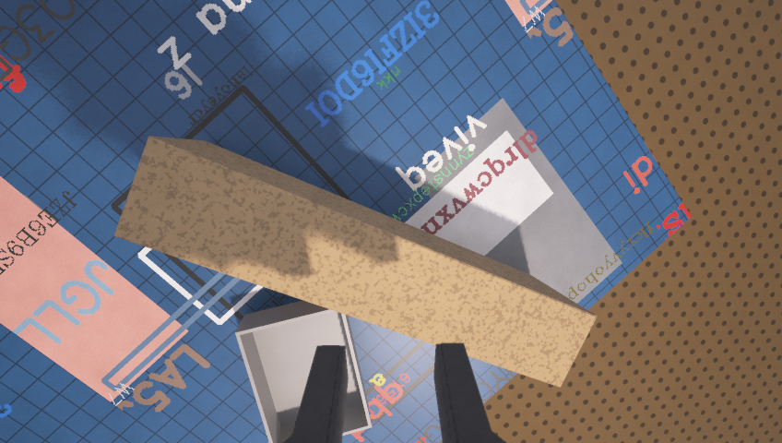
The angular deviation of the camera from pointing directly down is 14 deg.
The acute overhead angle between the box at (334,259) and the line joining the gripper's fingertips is 25 deg.
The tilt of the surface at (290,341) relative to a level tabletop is 0 deg.
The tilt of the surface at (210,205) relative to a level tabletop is 0 deg.
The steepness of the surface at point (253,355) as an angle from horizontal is 90 deg.
